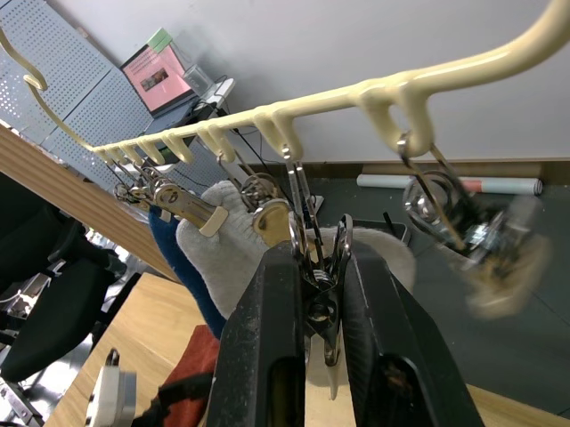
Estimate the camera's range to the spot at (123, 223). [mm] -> 494 mm
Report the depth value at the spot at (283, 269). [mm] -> 76 mm
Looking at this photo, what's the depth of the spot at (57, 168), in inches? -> 17.3 in
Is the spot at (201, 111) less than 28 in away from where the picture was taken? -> no
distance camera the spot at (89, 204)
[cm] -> 46.0 cm
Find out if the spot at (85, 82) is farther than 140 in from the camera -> no
